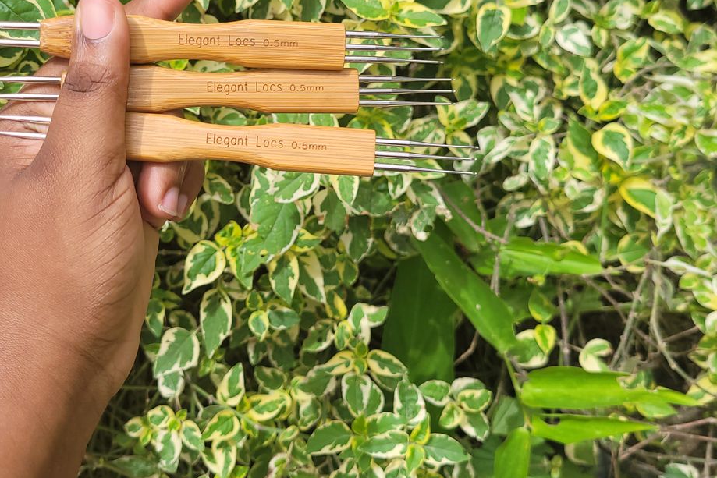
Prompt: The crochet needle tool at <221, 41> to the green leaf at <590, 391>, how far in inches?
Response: About 8.3 in

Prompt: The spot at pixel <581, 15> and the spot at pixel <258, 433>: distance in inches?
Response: About 9.3 in

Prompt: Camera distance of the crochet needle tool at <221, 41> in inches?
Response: About 12.0 in

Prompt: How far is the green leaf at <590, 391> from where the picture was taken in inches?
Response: About 15.1 in

